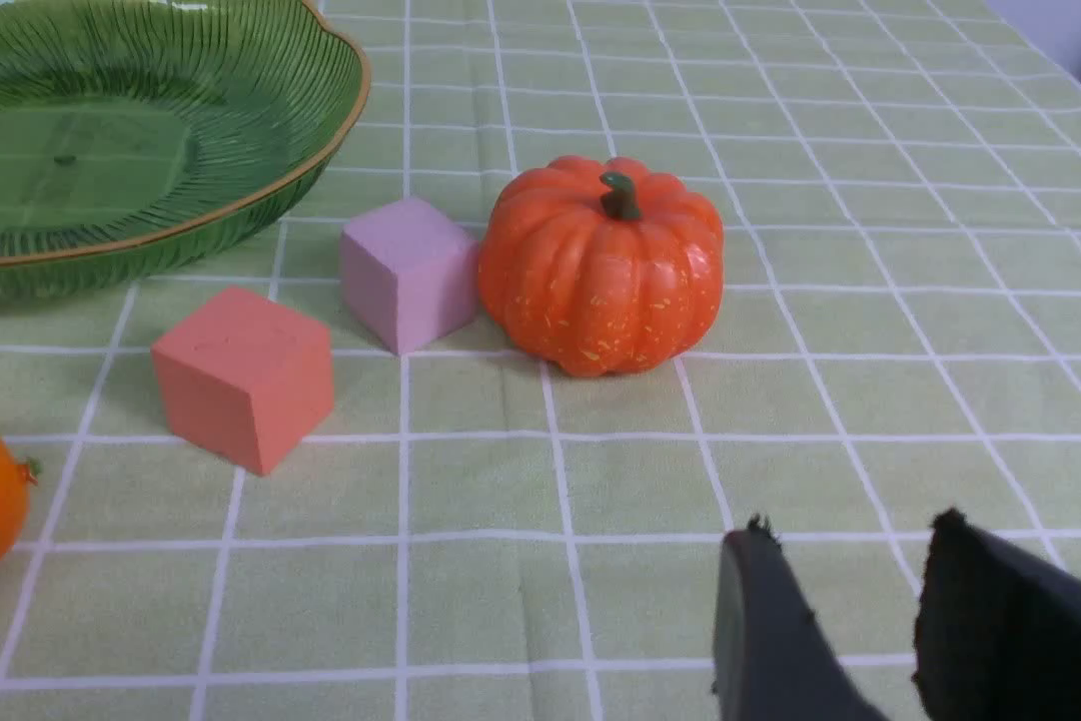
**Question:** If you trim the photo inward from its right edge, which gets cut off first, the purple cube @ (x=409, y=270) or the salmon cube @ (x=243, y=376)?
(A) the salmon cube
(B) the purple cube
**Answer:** (B)

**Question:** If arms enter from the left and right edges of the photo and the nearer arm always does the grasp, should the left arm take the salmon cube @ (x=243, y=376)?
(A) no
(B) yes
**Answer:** (B)

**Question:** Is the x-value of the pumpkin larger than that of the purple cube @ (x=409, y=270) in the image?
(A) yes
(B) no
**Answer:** (A)

